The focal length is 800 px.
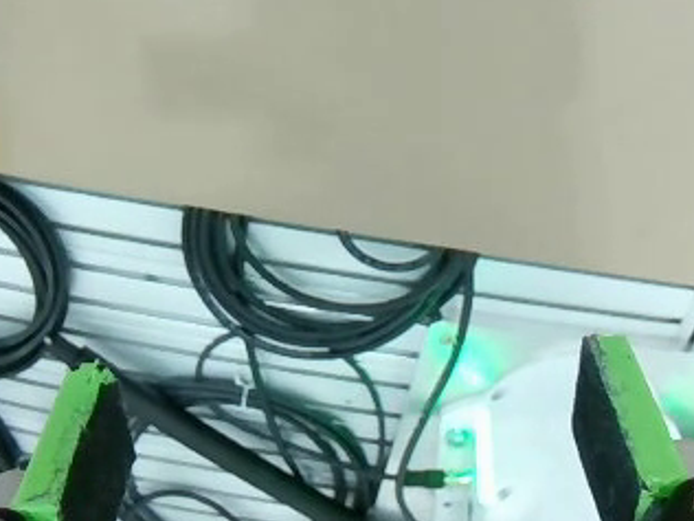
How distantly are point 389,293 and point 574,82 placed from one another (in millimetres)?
255

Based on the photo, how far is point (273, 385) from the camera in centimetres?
57.0

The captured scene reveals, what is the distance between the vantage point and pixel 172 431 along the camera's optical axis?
22.19 inches

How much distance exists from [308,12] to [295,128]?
0.047 meters

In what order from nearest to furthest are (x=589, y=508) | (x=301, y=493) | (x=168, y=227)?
1. (x=589, y=508)
2. (x=168, y=227)
3. (x=301, y=493)

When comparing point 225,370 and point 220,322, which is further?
point 225,370

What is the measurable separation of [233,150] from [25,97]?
8.9 cm

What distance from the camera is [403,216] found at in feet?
1.062

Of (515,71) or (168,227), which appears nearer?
(515,71)

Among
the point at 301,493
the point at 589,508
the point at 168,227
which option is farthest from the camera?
the point at 301,493

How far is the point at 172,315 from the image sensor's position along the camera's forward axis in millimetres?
543

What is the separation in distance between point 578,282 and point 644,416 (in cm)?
41.2

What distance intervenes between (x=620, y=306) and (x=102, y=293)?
0.355m

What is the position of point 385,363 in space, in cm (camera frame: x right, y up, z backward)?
(2.7, -7.3, -55.6)

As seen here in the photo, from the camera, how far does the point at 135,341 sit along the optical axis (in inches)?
21.95

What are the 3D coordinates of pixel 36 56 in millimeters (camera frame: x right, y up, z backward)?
(-122, 79, -290)

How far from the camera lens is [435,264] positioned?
1.653 feet

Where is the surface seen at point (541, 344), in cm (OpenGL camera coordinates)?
(13.2, -5.8, -53.3)

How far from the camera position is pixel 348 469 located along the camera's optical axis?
0.617 metres

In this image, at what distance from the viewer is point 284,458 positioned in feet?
1.961

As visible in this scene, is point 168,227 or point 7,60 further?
point 168,227

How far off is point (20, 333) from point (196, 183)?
29.4cm

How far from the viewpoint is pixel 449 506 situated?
1.905ft
